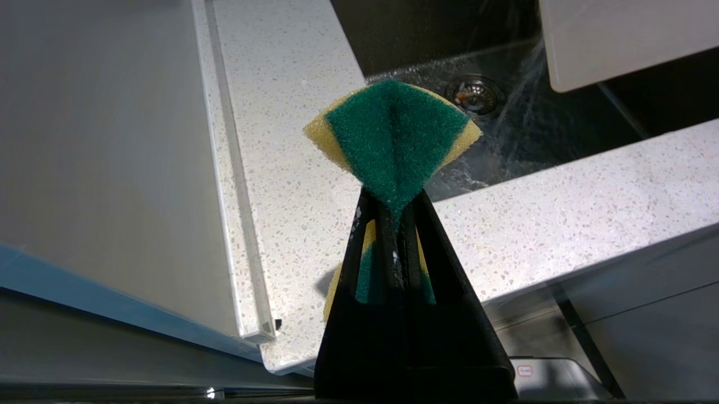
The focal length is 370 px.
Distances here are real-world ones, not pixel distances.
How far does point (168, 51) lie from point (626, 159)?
0.45 m

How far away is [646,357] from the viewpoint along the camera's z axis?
0.78 metres

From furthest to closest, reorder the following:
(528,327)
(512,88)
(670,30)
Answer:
(528,327), (512,88), (670,30)

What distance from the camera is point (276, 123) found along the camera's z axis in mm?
403

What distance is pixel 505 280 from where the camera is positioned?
31.9cm

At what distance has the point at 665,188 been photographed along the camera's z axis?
0.36 meters

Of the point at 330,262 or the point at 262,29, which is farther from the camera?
the point at 262,29

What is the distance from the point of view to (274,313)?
0.31 metres

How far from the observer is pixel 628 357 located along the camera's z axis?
2.730ft

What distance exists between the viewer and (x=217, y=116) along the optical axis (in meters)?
0.35

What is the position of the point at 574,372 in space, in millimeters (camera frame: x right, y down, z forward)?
(465, 361, 777)

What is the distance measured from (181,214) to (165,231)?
0.03 metres

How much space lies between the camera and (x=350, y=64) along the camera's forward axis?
1.460 ft

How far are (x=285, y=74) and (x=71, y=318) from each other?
14.06 inches

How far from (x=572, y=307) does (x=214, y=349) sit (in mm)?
1020

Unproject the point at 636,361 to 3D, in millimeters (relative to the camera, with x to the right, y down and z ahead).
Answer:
(626, 355, 815)

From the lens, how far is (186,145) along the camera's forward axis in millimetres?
276

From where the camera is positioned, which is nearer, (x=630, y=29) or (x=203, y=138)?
(x=203, y=138)

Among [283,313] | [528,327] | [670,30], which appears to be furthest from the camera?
[528,327]

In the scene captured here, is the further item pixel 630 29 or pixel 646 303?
pixel 646 303

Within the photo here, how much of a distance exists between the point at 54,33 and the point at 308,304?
23.8 centimetres

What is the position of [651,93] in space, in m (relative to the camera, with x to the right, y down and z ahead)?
(0.505, -0.192, 0.623)

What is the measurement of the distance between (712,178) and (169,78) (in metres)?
0.51
